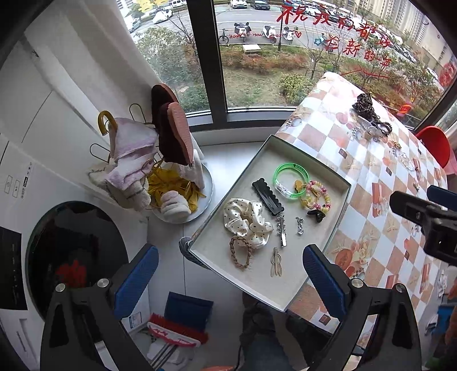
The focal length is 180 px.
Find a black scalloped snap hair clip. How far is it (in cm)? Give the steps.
Position in the image: (270, 201)
Edge pixels: (256, 180), (279, 213)
Span in the image = √((279 − 256)² + (213 − 180)²) = 40 px
Physical span ≈ 8.0 cm
Distance from the camera = focal length × physical span / span in the image = 180 × 8.0 / 40 = 36.0 cm
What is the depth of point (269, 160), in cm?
37.5
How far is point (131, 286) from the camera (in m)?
0.072
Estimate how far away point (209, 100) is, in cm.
74.1
